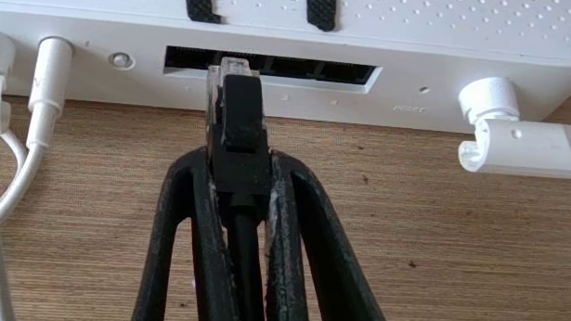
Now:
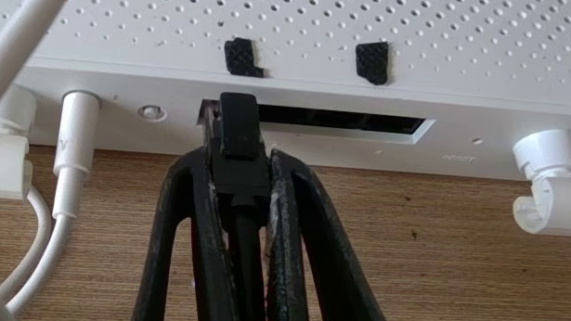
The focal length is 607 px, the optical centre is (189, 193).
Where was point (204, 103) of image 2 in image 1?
[170, 51]
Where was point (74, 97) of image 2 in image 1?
[49, 43]
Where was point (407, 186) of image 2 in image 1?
[361, 137]
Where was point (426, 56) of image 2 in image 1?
[372, 7]
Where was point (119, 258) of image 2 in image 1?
[87, 195]
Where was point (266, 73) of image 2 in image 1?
[223, 20]
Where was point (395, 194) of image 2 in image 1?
[349, 144]
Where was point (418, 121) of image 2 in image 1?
[368, 70]
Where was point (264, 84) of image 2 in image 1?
[221, 30]
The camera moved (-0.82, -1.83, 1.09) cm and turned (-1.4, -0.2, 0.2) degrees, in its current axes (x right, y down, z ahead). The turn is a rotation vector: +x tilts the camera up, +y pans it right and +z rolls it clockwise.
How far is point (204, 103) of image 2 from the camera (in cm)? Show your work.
Match in image 1: (170, 51)
Lens distortion: small
Without the rotation = (170, 51) rotated by (1.4, 0.2, -0.2) degrees = (171, 35)
Disparity in y = 35 - 103 = -68 px
Pixels from centre = 35 - 193 = -158 px
Depth = (focal length * move down - pixels from centre * move ahead) / disparity = (607 * (-1.83) - (-158) * 1.09) / (-68) = (-1110.81 - (-172.22)) / (-68) = -938.59 / (-68) = 13.8 cm
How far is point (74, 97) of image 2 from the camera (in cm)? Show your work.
Match in image 1: (49, 43)
Lens distortion: small
Without the rotation = (49, 43) rotated by (1.4, 0.2, -0.2) degrees = (50, 28)
Disparity in y = 28 - 97 = -69 px
Pixels from centre = 28 - 193 = -165 px
Depth = (focal length * move down - pixels from centre * move ahead) / disparity = (607 * (-1.83) - (-165) * 1.09) / (-69) = (-1110.81 - (-179.85)) / (-69) = -930.96 / (-69) = 13.5 cm
